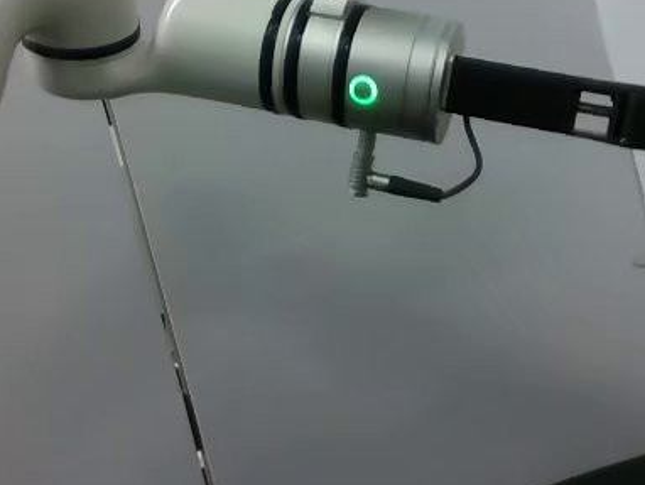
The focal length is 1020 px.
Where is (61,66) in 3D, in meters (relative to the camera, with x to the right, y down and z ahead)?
(-0.115, -0.078, 0.456)

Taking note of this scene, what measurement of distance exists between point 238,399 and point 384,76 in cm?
36.4

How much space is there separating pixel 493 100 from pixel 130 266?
0.363 m

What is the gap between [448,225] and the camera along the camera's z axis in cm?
78.9

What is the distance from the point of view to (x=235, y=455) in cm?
73.5

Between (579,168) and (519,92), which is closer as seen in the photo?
(519,92)

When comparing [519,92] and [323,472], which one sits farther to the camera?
[323,472]

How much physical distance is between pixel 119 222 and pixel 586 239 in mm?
370

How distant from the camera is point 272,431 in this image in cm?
74.3

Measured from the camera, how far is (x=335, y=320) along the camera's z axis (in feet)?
2.492

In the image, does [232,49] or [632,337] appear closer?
[232,49]

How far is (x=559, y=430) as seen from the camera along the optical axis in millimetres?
805

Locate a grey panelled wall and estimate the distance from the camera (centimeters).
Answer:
(367, 345), 76.6 centimeters

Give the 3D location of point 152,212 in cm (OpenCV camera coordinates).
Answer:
(-12.0, -2.2, 72.7)

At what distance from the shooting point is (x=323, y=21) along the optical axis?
442 millimetres

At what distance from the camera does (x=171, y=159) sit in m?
0.732

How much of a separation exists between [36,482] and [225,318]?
0.536ft

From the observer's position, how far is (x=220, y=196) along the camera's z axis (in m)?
0.740
